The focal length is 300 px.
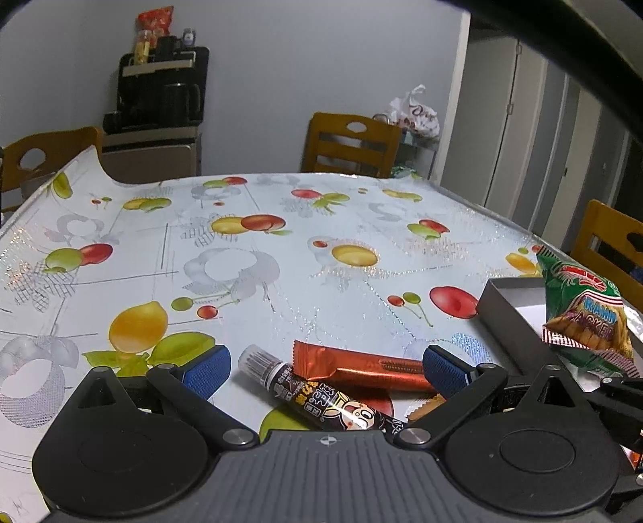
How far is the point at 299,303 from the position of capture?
262mm

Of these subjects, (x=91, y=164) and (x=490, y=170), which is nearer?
(x=91, y=164)

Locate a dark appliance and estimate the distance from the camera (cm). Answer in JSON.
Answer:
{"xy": [160, 88], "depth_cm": 89.4}

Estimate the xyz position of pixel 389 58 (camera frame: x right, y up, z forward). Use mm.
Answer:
(304, 1094, 1217)

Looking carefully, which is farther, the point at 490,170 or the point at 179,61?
the point at 490,170

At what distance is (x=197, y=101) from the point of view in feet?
3.190

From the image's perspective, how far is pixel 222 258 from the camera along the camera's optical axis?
30.9 cm

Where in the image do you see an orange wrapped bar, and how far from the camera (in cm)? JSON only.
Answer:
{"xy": [361, 366], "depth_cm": 18.2}

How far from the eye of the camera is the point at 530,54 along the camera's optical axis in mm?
1492

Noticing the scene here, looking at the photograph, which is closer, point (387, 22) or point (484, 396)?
point (484, 396)

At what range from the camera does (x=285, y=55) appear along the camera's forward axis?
42.76 inches

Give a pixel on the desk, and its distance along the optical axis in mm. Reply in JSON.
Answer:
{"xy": [281, 250], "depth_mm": 340}

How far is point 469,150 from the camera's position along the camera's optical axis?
2301 millimetres

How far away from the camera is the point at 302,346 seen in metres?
0.187

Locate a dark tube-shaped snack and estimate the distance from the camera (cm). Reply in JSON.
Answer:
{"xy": [321, 398], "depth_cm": 16.0}

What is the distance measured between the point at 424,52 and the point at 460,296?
5.196 feet

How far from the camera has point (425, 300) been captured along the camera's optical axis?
0.292m

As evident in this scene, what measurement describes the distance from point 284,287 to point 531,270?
0.372m

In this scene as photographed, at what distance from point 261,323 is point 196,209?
27.0cm

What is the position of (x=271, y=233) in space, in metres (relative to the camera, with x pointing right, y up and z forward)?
(-0.073, 0.051, 0.373)

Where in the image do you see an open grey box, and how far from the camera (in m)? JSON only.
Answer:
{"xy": [506, 309], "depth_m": 0.232}

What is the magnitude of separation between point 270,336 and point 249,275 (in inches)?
3.42
